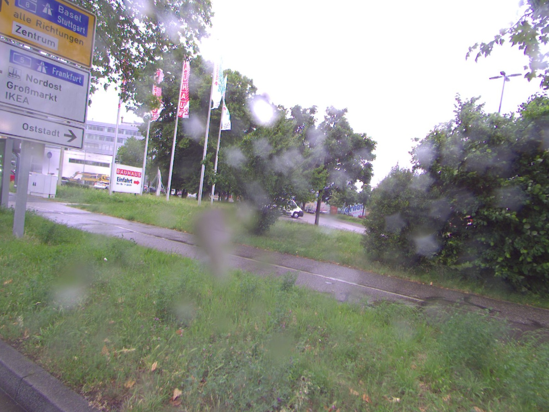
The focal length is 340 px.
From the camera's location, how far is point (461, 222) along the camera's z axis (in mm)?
9646

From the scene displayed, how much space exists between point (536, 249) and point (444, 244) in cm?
239

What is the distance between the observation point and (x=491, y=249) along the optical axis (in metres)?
8.79

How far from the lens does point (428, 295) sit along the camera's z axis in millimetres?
6967

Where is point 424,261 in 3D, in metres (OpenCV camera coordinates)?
(4.26, 1.52, 9.43)

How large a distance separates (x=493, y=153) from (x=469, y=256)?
261 cm

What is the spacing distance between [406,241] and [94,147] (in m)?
8.17

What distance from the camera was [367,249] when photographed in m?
10.4

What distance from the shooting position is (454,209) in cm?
903

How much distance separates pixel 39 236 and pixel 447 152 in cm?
943

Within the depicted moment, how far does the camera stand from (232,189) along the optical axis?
1361cm

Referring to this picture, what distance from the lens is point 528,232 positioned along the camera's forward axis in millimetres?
7163

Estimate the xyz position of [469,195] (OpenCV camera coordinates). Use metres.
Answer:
(5.27, -0.26, 8.99)

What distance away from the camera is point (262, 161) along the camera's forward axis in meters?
12.2

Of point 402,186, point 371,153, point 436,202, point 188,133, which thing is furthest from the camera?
point 188,133

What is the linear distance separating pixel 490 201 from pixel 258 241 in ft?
22.5

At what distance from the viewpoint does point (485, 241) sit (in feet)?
25.5

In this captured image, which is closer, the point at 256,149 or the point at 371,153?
the point at 256,149

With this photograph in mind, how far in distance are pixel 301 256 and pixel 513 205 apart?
18.2 ft

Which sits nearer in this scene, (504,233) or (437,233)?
(504,233)

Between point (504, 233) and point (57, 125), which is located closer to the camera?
point (57, 125)

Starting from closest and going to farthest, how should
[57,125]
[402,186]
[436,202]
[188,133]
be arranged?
[57,125]
[436,202]
[402,186]
[188,133]

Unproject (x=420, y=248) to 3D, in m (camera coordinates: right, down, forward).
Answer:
(3.97, 1.12, 9.07)
